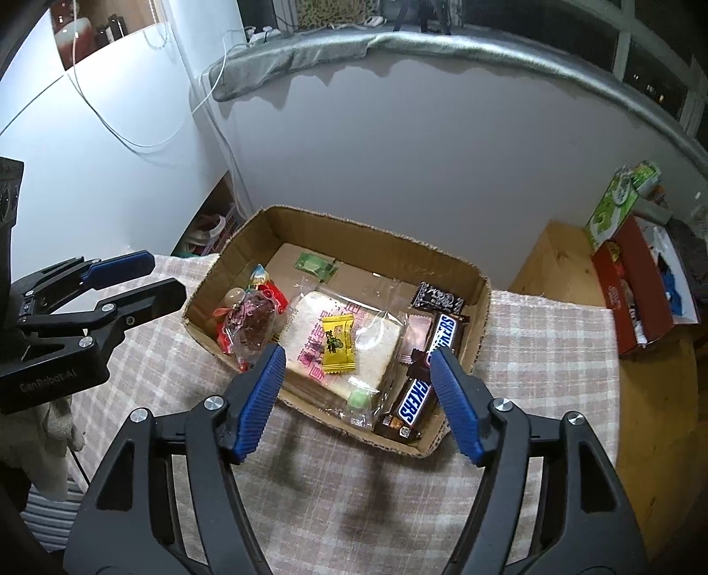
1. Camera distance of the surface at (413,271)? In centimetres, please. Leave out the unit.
27.3
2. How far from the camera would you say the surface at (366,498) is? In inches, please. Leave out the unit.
7.2
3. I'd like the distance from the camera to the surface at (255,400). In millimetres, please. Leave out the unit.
81
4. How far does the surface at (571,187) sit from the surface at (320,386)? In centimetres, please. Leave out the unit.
75.2
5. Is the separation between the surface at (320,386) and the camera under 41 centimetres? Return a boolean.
True
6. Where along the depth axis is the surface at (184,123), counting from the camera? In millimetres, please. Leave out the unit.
497
